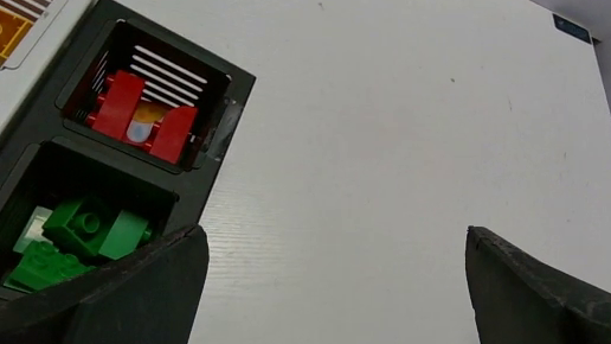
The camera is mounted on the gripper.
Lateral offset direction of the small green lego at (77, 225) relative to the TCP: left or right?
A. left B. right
A

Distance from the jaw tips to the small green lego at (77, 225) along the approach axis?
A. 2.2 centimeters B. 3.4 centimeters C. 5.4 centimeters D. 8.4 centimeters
D

